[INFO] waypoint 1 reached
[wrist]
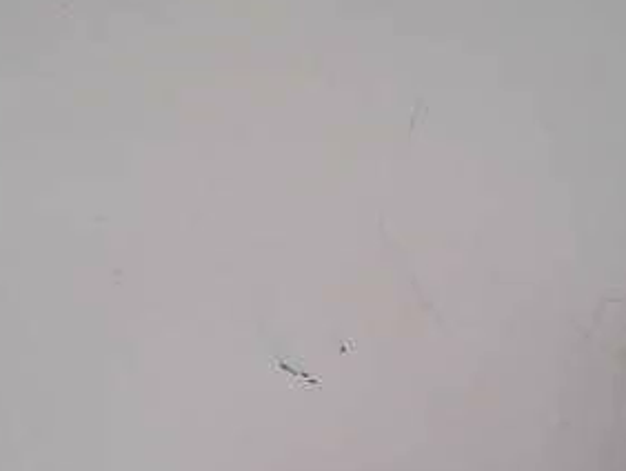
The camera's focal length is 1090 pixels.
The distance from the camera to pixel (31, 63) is 48.2 cm.
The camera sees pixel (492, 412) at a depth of 30.2 cm.
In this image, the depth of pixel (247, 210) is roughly 38.8 cm.
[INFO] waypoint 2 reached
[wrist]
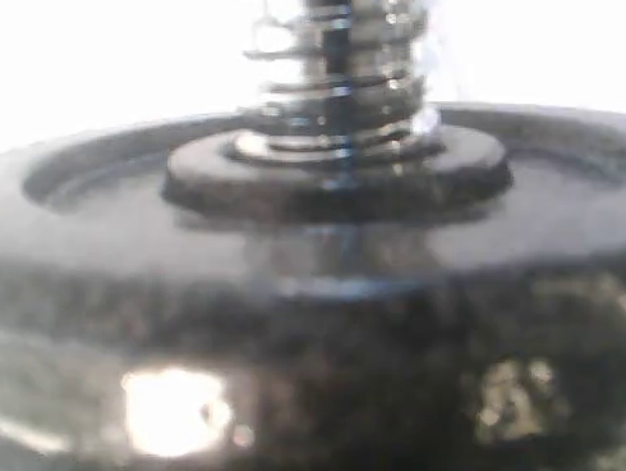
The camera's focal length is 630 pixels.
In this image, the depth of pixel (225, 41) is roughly 20.9 cm.
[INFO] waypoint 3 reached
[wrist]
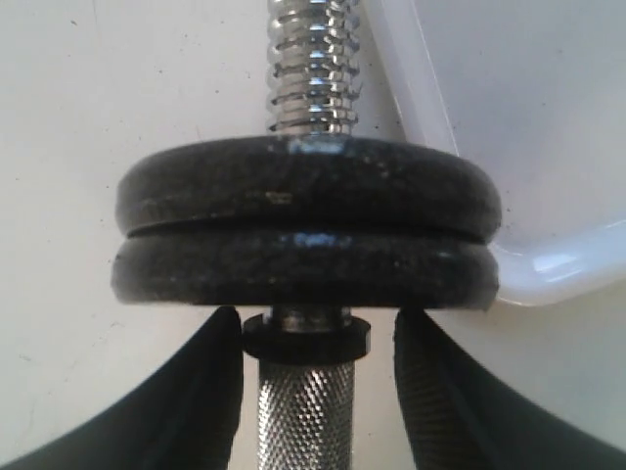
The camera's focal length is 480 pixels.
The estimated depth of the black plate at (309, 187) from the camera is 7.4 cm.
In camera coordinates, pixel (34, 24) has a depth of 17.4 cm.
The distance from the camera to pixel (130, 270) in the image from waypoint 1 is 36.2 cm.
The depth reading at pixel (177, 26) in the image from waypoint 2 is 21.0 cm.
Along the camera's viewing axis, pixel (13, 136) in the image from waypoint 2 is 21.0 cm out.
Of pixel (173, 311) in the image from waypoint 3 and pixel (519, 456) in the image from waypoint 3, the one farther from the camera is pixel (173, 311) in the image from waypoint 3.
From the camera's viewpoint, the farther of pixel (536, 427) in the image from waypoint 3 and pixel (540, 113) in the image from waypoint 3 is pixel (540, 113) in the image from waypoint 3.
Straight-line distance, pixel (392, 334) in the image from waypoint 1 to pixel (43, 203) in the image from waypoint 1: 14.2 cm.
